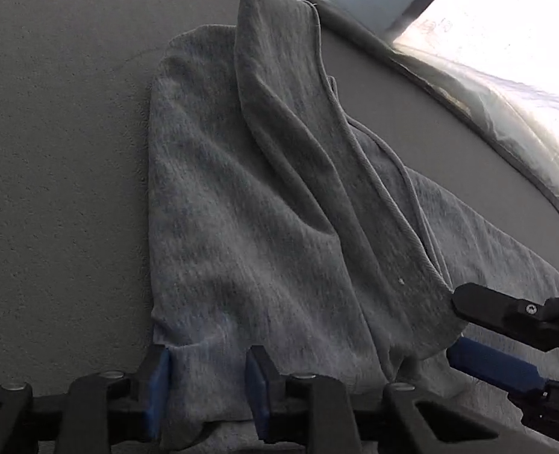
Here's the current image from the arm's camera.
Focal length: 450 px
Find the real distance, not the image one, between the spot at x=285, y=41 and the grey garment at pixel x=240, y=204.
approx. 3.8 inches
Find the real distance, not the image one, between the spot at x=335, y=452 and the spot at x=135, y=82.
approx. 8.6 inches
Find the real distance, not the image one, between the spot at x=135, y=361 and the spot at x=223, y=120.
approx. 4.7 inches
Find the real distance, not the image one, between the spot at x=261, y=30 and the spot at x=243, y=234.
approx. 4.2 inches
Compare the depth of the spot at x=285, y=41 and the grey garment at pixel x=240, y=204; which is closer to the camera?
the grey garment at pixel x=240, y=204
